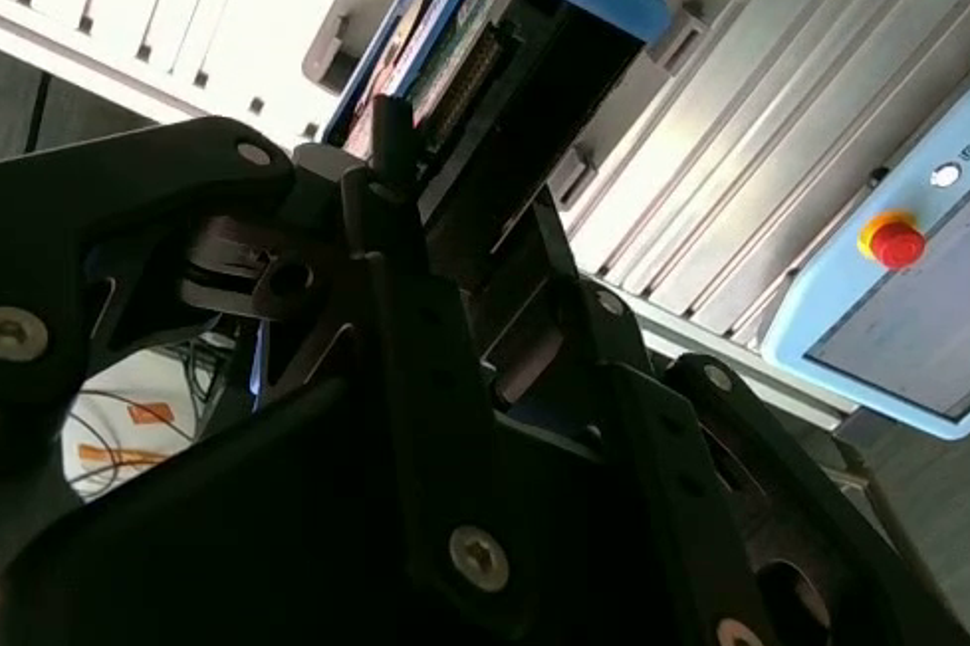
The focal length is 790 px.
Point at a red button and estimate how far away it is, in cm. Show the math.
Position in the image: (897, 244)
Endpoints: (880, 228), (915, 263)
Size in pixels = sqrt((915 - 880)**2 + (263 - 228)**2) = 49 px
True size ~ 3.2 cm
Depth = focal length * true size / size in pixels = 790 * 3.2 / 49 = 51.6 cm
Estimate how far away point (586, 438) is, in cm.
10.2
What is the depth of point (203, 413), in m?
1.553
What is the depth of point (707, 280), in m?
0.584
